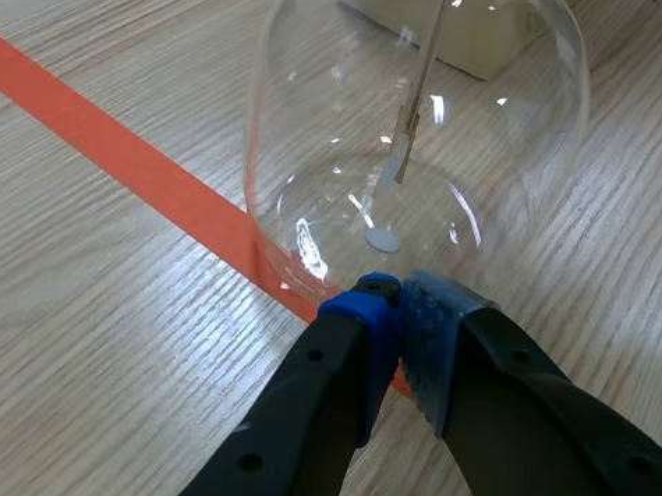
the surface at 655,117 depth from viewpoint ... 0.256m
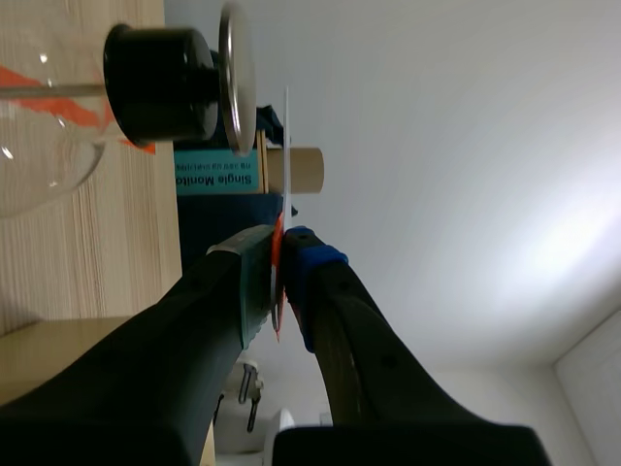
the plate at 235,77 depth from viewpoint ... 0.109m
